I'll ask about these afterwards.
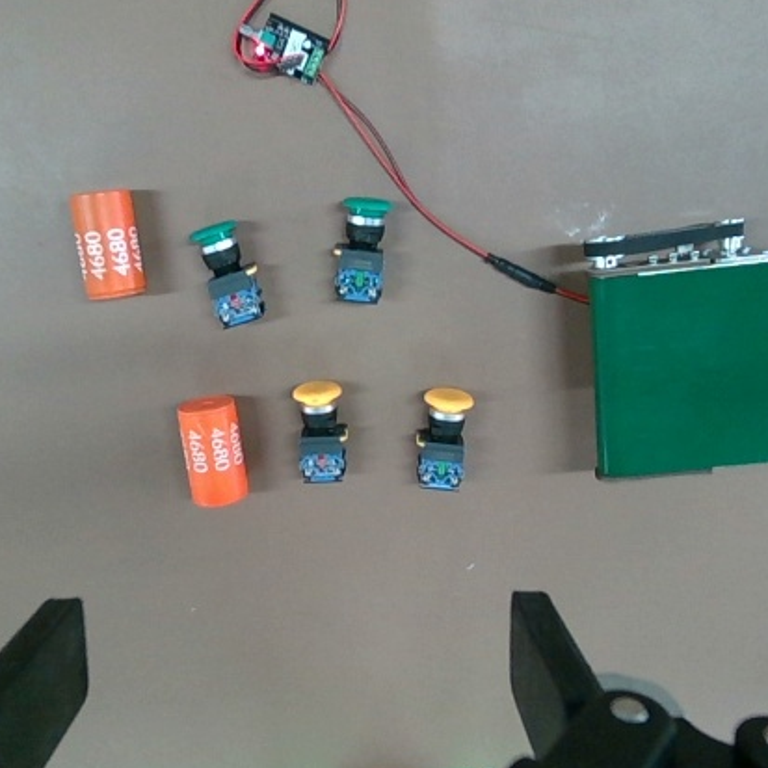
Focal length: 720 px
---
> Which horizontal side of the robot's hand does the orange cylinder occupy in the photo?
Left
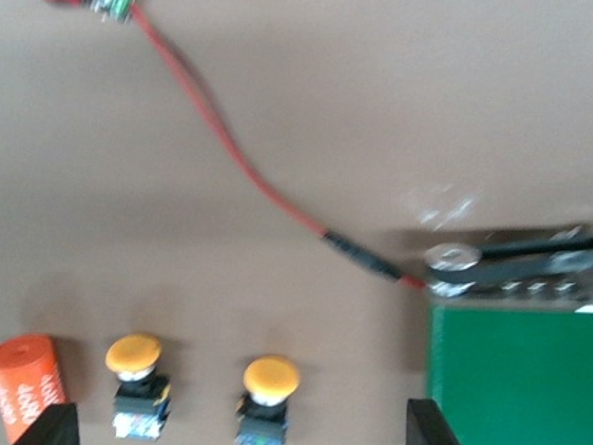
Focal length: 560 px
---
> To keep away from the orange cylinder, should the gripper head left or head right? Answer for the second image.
Right
